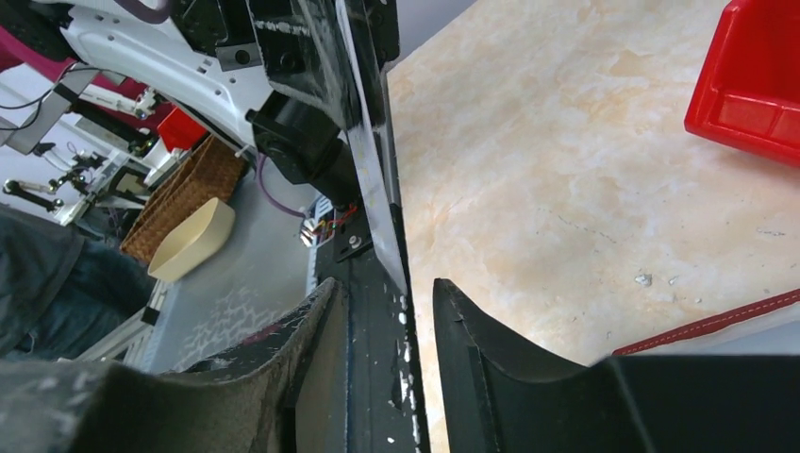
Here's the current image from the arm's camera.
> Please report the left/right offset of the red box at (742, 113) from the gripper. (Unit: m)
Right: 0.188 m
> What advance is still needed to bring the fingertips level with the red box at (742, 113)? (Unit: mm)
About 105 mm
